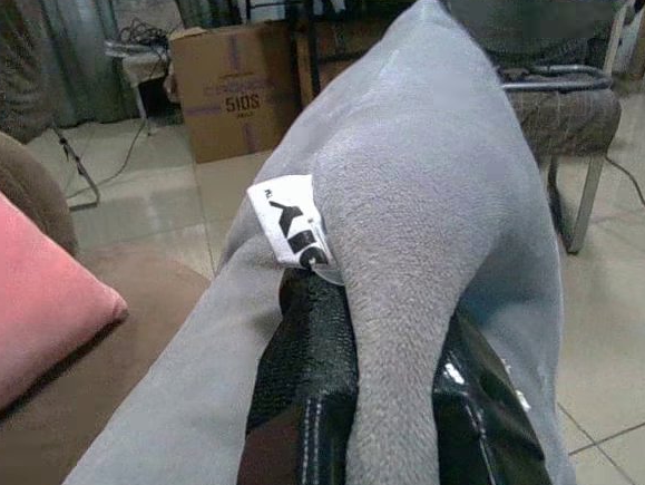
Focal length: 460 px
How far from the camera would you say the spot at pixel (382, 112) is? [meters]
It's roughly 0.092 m from the lens.
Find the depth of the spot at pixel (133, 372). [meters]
Its depth is about 0.447 m.
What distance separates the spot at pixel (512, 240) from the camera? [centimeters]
The depth is 9.3 cm.
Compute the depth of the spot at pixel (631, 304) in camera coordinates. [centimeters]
The spot at pixel (631, 304) sits about 98.0 cm away.
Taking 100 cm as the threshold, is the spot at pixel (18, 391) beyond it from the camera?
no
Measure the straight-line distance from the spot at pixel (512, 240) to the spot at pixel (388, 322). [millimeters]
It's about 46 mm.
